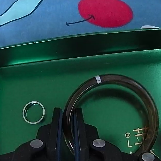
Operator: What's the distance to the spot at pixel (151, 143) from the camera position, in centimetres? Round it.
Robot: 11 centimetres.
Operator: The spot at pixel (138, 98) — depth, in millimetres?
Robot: It's 132 millimetres away.
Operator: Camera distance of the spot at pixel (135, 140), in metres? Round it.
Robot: 0.12 metres.
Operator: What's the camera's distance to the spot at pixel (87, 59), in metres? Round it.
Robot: It's about 0.15 metres away.
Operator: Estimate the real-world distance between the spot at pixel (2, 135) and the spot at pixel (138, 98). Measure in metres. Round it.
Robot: roughly 0.13 metres
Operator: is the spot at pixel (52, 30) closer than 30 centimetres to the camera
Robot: Yes.
